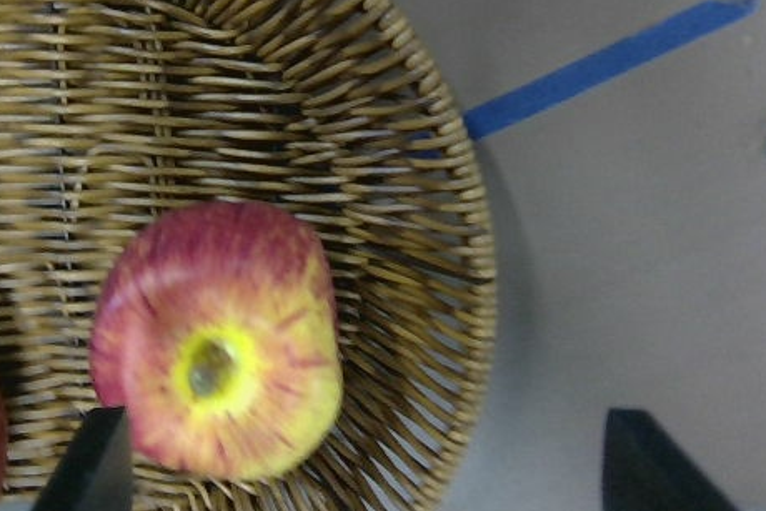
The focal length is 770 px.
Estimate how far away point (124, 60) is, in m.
0.220
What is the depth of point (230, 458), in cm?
19.3
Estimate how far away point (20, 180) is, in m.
0.223
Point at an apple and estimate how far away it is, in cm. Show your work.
Pixel: (212, 343)
Edge pixels: (216, 202), (216, 476)
Span in pixels = 476 - 202 = 274 px
True span: about 7.0 cm
Distance = focal length * true span / span in pixels = 770 * 7.0 / 274 = 19.7 cm
